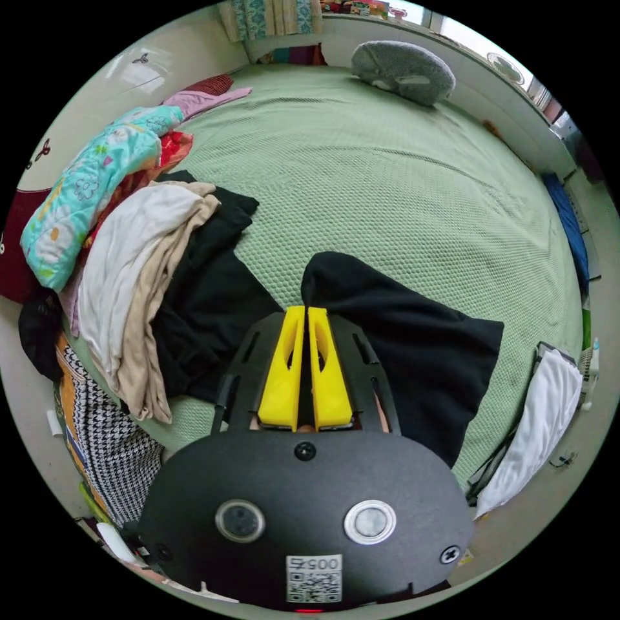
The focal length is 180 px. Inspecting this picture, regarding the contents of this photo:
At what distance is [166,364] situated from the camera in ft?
0.533

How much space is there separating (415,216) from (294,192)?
17.4 cm

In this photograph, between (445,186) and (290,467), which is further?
(445,186)

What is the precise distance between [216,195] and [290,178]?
0.362 feet

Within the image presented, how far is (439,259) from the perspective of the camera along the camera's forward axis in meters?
0.201

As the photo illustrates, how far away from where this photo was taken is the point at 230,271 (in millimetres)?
185

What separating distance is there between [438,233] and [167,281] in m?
0.353

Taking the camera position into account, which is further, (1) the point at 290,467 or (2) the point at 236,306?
(2) the point at 236,306

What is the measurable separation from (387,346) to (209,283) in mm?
211

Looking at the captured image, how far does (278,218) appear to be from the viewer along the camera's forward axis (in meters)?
0.209

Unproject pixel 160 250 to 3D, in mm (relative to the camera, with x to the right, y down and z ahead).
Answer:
(-163, -68, 145)

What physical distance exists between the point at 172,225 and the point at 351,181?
24.3cm

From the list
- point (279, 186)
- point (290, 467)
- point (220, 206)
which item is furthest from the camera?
point (279, 186)

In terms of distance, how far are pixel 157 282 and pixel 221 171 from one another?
232 millimetres

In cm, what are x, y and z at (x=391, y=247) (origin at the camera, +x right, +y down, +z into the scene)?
(10.0, -8.3, 20.3)

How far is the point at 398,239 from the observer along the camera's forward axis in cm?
20.4

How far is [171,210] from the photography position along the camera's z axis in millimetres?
151

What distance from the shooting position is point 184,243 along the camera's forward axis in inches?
6.42

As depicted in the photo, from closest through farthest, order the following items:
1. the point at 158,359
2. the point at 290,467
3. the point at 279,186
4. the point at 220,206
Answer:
1. the point at 290,467
2. the point at 158,359
3. the point at 220,206
4. the point at 279,186

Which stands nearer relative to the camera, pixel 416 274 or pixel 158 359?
pixel 158 359

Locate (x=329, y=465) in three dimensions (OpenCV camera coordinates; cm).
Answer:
(0.5, 4.4, 4.1)

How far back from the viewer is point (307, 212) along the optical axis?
210 mm

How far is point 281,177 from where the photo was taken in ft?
0.725
